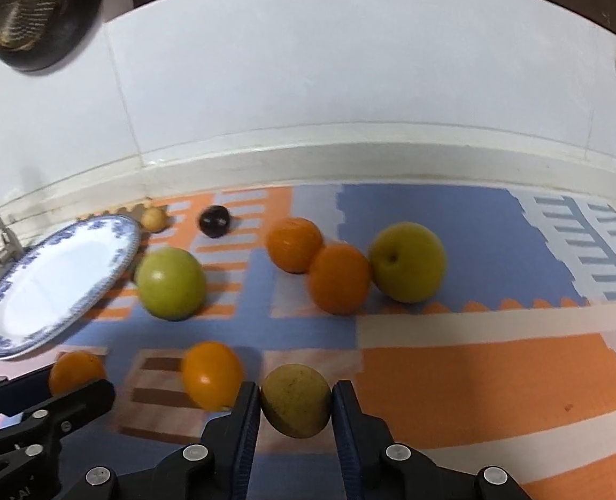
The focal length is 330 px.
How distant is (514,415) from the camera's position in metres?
0.13

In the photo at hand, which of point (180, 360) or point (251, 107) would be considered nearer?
point (180, 360)

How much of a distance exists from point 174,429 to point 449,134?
37.3cm

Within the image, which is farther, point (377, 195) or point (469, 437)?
point (377, 195)

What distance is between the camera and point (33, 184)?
381mm

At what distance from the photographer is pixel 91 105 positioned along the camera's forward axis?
320 mm

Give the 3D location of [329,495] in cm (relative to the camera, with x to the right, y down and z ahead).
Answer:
(1.0, 10.2, 11.0)

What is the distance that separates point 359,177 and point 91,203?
35.6 cm

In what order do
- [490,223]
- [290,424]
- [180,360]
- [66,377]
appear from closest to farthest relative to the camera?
[290,424], [66,377], [180,360], [490,223]

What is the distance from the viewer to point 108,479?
0.169 ft

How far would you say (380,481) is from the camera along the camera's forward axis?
6.2 centimetres

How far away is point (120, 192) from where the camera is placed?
0.38m

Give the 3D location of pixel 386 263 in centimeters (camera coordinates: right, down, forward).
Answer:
(4.5, 0.7, 18.5)

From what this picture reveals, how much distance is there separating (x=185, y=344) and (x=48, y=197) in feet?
1.33

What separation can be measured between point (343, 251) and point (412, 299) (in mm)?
51

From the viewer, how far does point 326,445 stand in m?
0.13

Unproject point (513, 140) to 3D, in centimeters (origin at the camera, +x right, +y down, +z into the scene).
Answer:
(24.3, -14.1, 32.4)

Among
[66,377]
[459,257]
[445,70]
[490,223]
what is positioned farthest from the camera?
[445,70]

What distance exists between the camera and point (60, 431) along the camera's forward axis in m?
0.09

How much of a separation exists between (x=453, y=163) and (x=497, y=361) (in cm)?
25.2

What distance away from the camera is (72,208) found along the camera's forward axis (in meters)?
0.39

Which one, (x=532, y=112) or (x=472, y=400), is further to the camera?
(x=532, y=112)

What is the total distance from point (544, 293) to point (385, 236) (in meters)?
0.13
